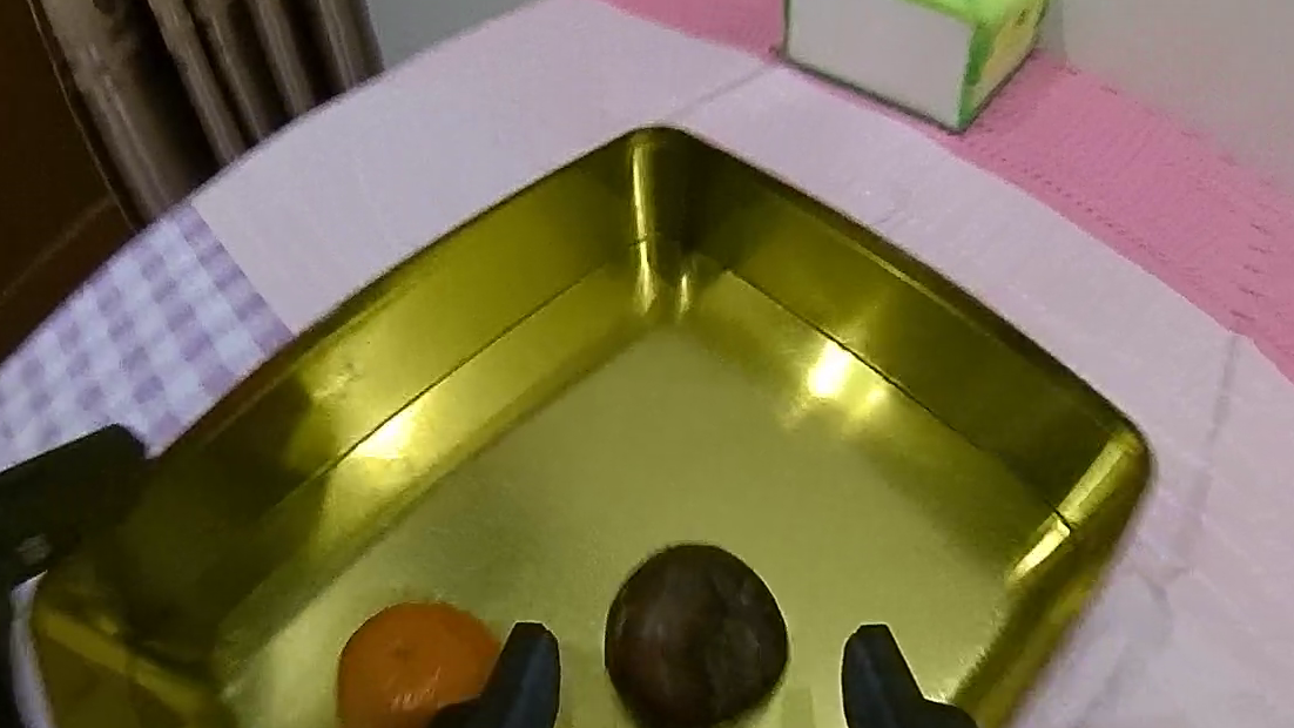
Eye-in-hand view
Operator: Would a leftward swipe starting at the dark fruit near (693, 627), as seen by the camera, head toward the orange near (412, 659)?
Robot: yes
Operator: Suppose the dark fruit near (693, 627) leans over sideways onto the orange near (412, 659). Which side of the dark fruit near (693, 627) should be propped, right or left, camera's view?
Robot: left
